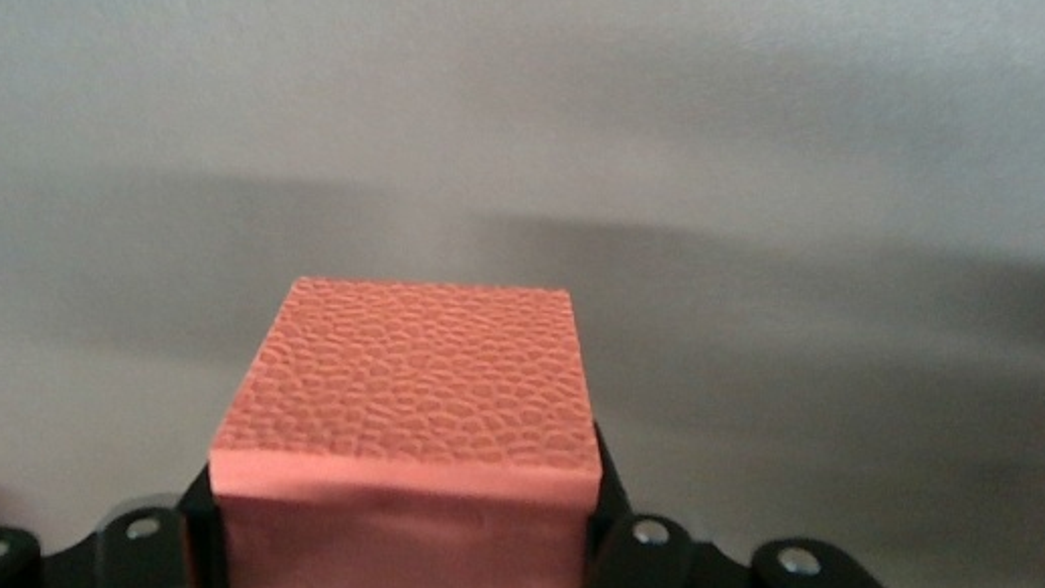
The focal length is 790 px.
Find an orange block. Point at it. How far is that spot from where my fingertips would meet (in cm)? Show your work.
Where the fingertips would meet: pixel (418, 480), depth ~ 16.4 cm
Orange block: pixel (405, 457), depth ~ 12.0 cm
Forward = object depth - fingertip depth = 12.0 - 16.4 = -4.4 cm
Right of the fingertips ~ 0.1 cm
Down from the fingertips ~ -2.0 cm
Straight-line distance = sqrt(forward**2 + right**2 + down**2) = sqrt((-4.4)**2 + 0.1**2 + (-2.0)**2) = 4.8 cm
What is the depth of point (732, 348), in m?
0.29
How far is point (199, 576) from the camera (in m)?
0.12
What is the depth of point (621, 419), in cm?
30.0
